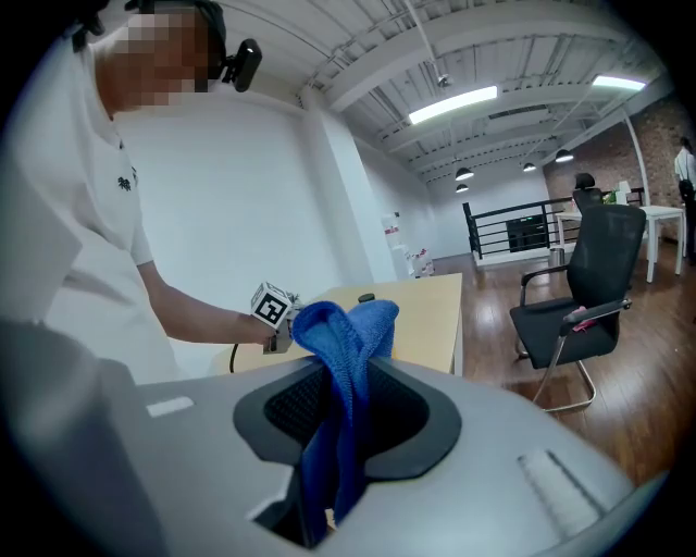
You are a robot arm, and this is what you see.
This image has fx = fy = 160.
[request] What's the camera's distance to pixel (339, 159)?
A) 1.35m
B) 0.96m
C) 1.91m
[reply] A
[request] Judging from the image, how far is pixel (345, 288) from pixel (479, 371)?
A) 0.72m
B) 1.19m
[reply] B
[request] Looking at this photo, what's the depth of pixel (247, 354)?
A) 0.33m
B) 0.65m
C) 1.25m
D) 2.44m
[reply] B
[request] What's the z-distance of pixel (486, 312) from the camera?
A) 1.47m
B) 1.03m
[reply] A
